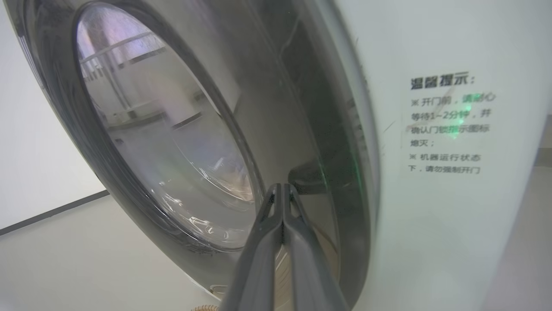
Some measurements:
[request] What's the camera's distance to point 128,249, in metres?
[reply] Approx. 0.825 m
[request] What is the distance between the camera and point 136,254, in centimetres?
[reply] Approx. 78.3 cm
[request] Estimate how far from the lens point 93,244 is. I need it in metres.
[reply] Approx. 0.899 m
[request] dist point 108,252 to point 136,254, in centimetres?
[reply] Approx. 17.0 cm
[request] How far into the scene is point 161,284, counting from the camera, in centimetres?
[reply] Approx. 63.4 cm
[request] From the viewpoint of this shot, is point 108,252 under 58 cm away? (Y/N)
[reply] N
